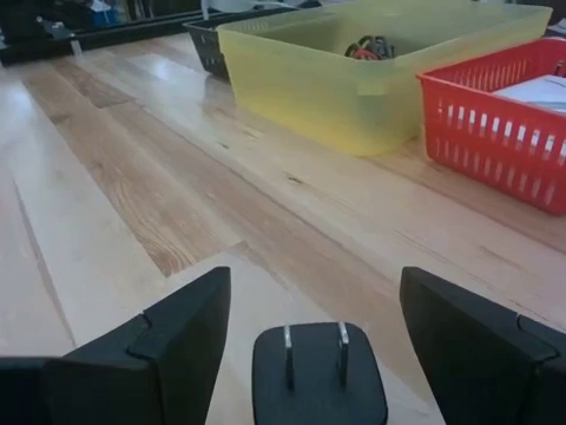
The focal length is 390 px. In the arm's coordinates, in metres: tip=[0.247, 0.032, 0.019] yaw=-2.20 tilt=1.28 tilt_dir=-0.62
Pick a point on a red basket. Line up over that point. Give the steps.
Red basket: pixel (547, 155)
Where the gripper would land: (313, 374)
Error right in the image: about 0.124 m
Error up in the image: about 0.095 m
Image right, in the arm's axes = (cos(yaw), sin(yaw)) = (cos(-2.20), sin(-2.20)) = (-0.589, -0.808)
Image up, in the arm's axes = (-sin(yaw), cos(yaw)) = (0.808, -0.589)
Move = error right * image right + error up * image up = 0.124 * (-0.589, -0.808) + 0.095 * (0.808, -0.589) = (0.004, -0.156) m
Target = tip + move = (0.247, 0.032) + (0.004, -0.156) = (0.251, -0.124) m
Length of the move = sqrt(0.004^2 + (-0.156)^2) = 0.156 m
Lined up already (within 0.02 m)? 0.156 >= 0.02, so no
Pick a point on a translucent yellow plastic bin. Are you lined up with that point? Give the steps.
Translucent yellow plastic bin: pixel (346, 99)
Where the gripper would land: (313, 374)
Error right in the image: about 0.031 m
Error up in the image: about 0.168 m
Image right, in the arm's axes = (cos(yaw), sin(yaw)) = (cos(-2.20), sin(-2.20)) = (-0.589, -0.808)
Image up, in the arm's axes = (-sin(yaw), cos(yaw)) = (0.808, -0.589)
Move = error right * image right + error up * image up = 0.031 * (-0.589, -0.808) + 0.168 * (0.808, -0.589) = (0.117, -0.124) m
Target = tip + move = (0.247, 0.032) + (0.117, -0.124) = (0.364, -0.092) m
Length of the move = sqrt(0.117^2 + (-0.124)^2) = 0.170 m
Lined up (within 0.02 m)? 0.170 >= 0.02, so no
